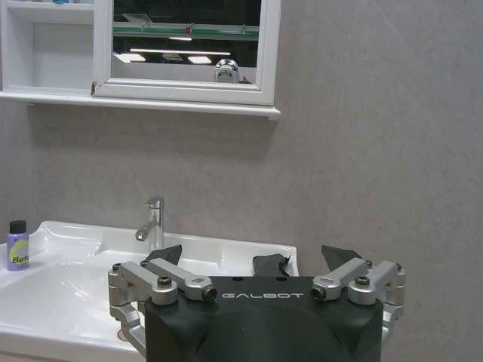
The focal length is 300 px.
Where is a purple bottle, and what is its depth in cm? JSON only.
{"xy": [17, 245], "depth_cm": 72.5}
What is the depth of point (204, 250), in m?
0.879
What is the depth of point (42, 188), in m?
0.943
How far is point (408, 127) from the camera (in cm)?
79.3
